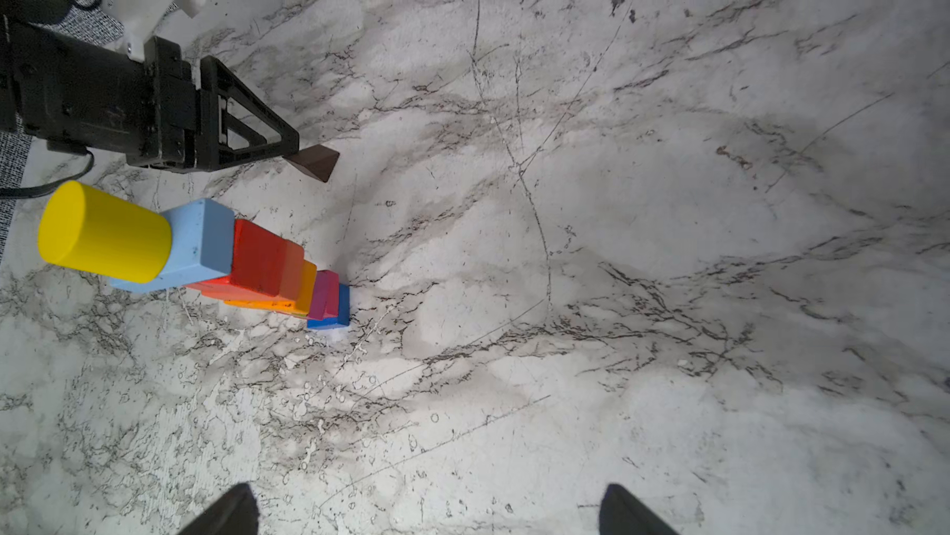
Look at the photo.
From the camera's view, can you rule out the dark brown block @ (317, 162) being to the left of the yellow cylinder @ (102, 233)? yes
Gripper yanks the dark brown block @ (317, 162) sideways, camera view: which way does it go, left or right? right
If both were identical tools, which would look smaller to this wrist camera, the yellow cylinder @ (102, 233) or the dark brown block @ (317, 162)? the dark brown block
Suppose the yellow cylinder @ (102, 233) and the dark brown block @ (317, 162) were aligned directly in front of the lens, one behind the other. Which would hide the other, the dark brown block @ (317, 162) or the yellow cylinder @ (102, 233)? the yellow cylinder
